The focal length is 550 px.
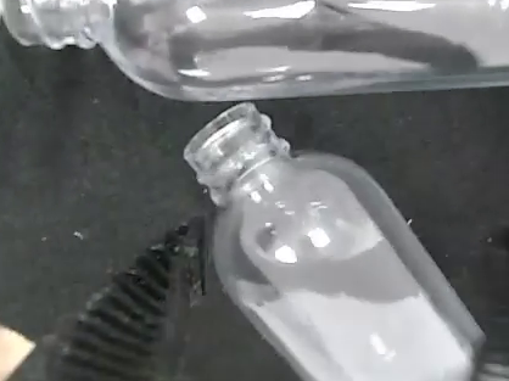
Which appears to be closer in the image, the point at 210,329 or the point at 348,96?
the point at 348,96

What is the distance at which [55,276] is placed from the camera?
14.6 centimetres

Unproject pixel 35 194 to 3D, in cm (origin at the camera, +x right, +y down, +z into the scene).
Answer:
(-5.3, 0.1, 13.6)

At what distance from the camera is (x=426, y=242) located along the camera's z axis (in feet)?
0.47

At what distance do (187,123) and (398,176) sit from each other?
53mm

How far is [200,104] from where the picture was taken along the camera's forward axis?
127mm

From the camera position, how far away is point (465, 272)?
0.15m

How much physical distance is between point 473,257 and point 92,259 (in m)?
0.10

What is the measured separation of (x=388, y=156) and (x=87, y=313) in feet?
0.25

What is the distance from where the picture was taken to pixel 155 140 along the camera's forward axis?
13.1 centimetres

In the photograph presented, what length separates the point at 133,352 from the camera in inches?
3.73

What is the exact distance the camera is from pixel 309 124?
5.09 inches

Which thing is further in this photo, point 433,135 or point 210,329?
point 210,329

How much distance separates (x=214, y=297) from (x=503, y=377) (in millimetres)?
83

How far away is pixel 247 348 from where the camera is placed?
0.517ft

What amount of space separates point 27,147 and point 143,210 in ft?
0.10

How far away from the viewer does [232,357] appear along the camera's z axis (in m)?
0.16

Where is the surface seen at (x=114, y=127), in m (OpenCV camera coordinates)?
(-0.033, -0.015, 0.129)

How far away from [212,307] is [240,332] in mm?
11

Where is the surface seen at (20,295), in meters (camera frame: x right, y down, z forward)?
(-0.061, 0.027, 0.149)
